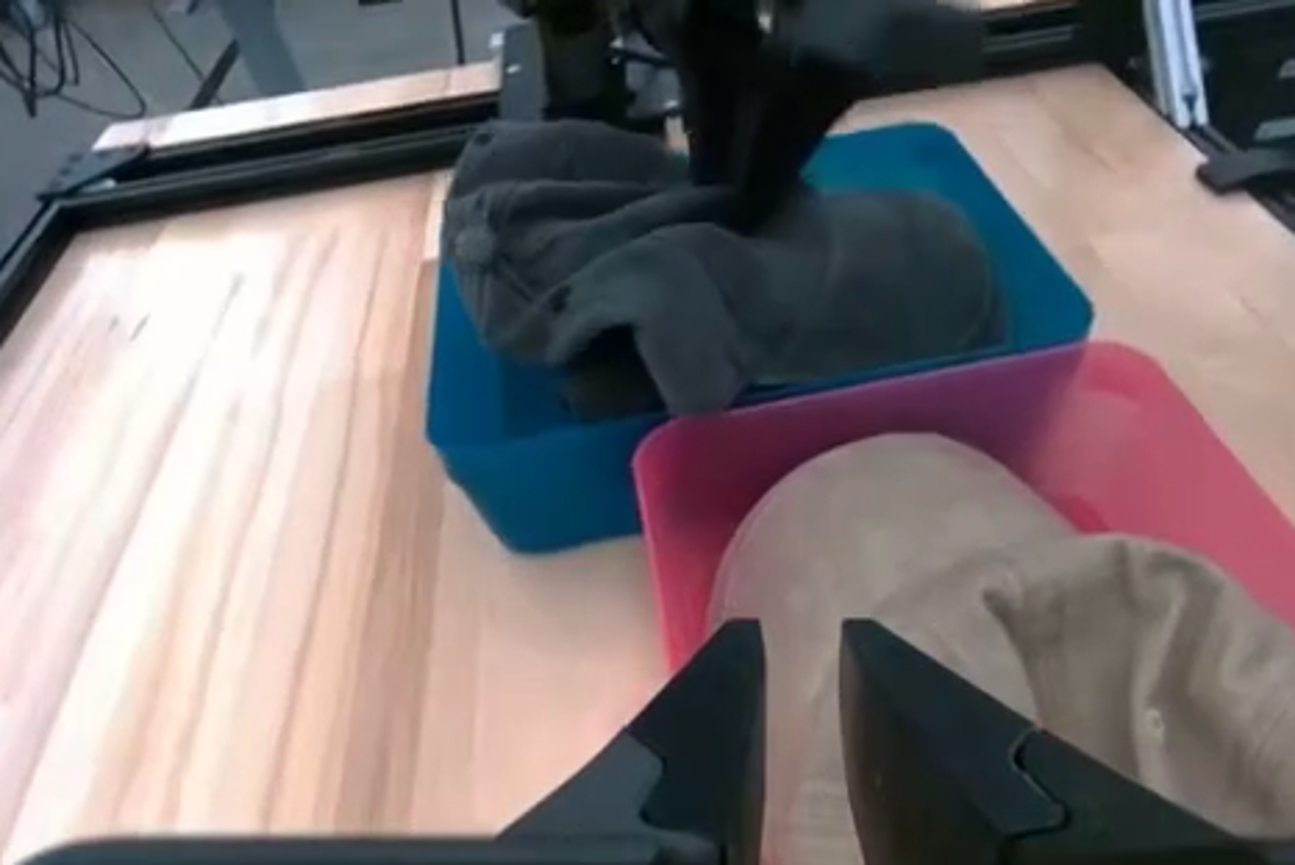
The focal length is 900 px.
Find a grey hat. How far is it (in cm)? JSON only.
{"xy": [593, 251], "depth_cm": 32.9}
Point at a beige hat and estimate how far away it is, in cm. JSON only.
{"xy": [1107, 635], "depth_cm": 24.6}
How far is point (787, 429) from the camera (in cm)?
32.4
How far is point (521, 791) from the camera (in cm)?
30.1
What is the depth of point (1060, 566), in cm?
24.5
